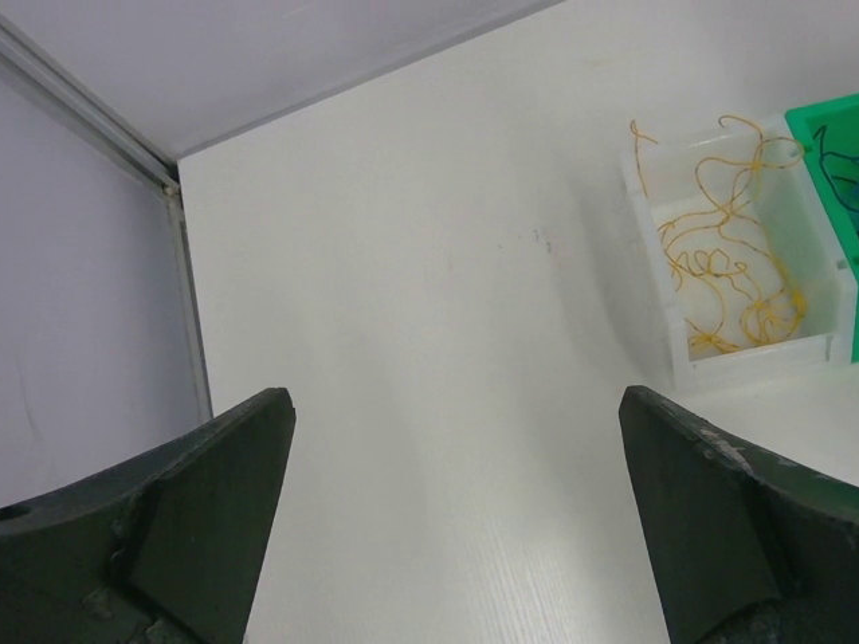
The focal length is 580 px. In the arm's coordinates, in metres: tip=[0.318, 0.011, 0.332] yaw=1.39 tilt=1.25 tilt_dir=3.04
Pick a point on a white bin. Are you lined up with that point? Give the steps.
White bin: pixel (787, 211)
Going straight down, the gripper lands at: (558, 489)
Offset right in the image ≈ 0.183 m
Offset up in the image ≈ 0.188 m
Image right, in the arm's axes = (cos(yaw), sin(yaw)) = (cos(1.39), sin(1.39)) = (0.180, 0.984)
Image up, in the arm's axes = (-sin(yaw), cos(yaw)) = (-0.984, 0.180)
Move = offset right × image right + offset up × image up = 0.183 × (0.180, 0.984) + 0.188 × (-0.984, 0.180) = (-0.152, 0.214) m
New position = tip + move = (0.318, 0.011) + (-0.152, 0.214) = (0.166, 0.225) m
Length of the move = √((-0.152)² + 0.214²) = 0.262 m
Lined up (within 0.02 m)? 0.262 ≥ 0.02, so no
